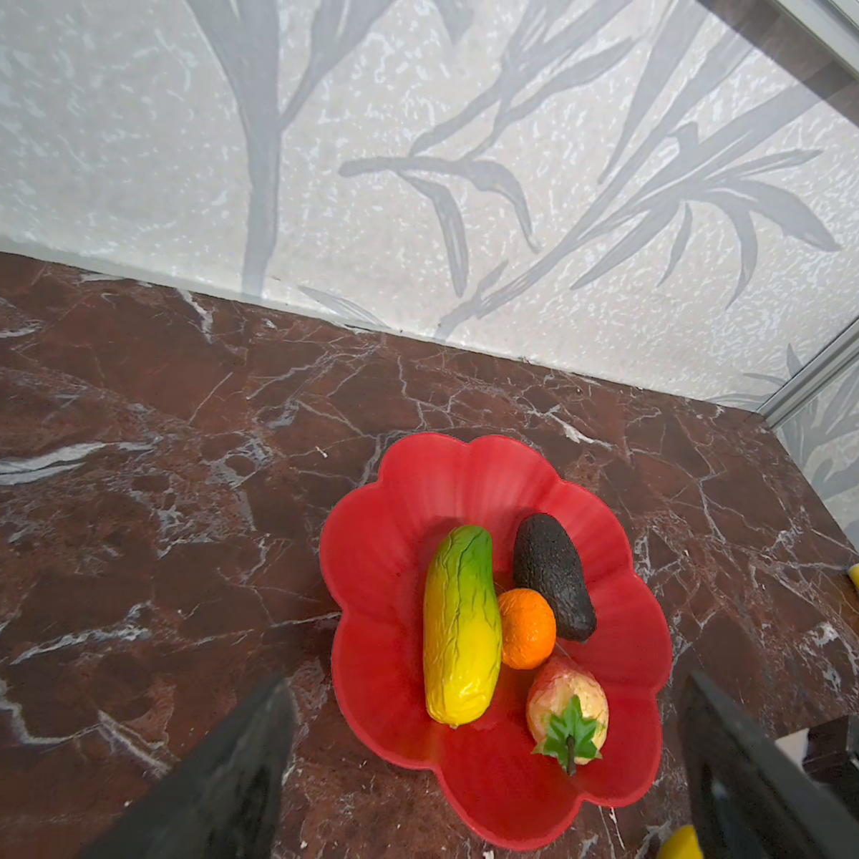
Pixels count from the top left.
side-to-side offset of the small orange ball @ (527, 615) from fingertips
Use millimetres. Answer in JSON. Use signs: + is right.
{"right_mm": 32}
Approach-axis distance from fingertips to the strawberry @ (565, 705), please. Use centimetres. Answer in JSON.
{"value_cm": 12.3}
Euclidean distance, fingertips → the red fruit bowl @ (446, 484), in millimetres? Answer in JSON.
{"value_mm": 285}
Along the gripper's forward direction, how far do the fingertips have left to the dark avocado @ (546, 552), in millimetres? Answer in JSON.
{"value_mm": 221}
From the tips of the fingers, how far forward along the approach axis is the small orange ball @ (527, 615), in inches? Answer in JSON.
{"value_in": 6.8}
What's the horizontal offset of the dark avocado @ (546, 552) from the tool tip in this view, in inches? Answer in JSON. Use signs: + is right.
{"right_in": 2.0}
